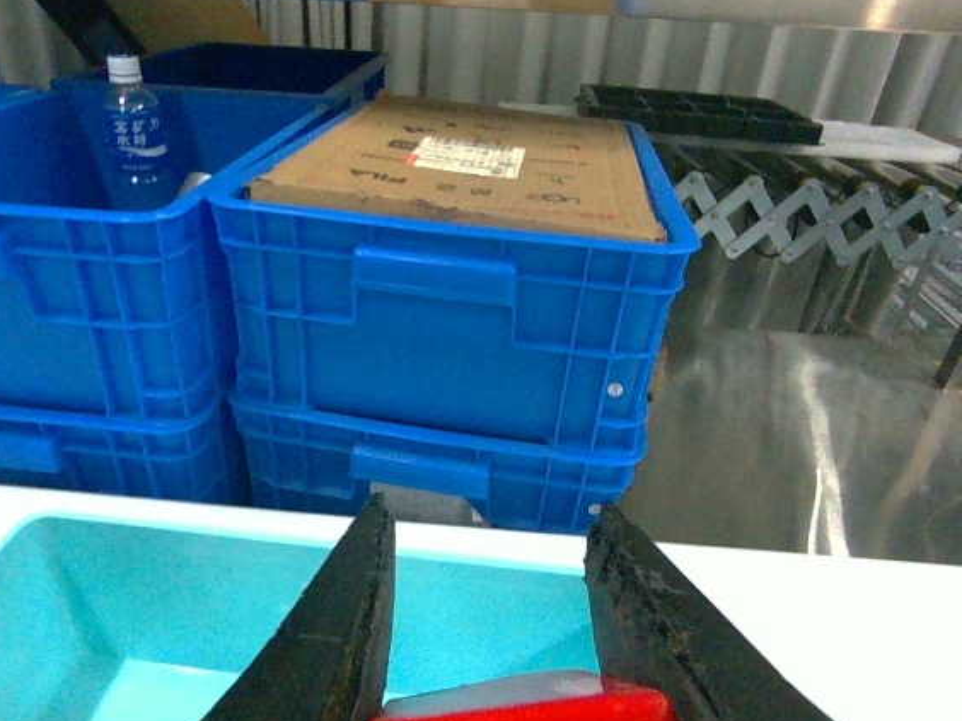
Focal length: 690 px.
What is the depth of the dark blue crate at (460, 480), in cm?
54.3
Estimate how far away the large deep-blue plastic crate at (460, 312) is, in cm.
48.1
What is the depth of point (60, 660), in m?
0.360
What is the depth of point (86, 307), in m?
0.450
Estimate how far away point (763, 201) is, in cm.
109.7
